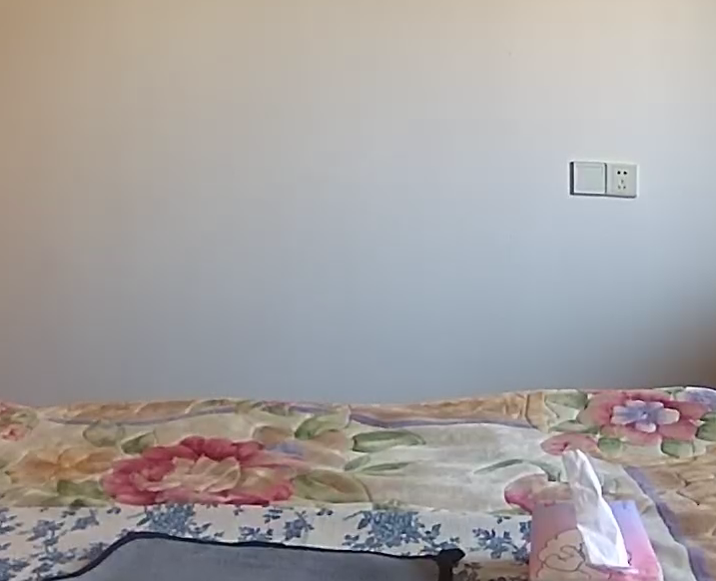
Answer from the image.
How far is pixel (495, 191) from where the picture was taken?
186.6 centimetres
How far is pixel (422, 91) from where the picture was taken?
186.8 centimetres
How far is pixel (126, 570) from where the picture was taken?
56.9 centimetres
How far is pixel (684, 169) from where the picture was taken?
179.6 centimetres
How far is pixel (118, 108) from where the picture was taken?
196.1 centimetres
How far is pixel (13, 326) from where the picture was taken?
206.1 centimetres
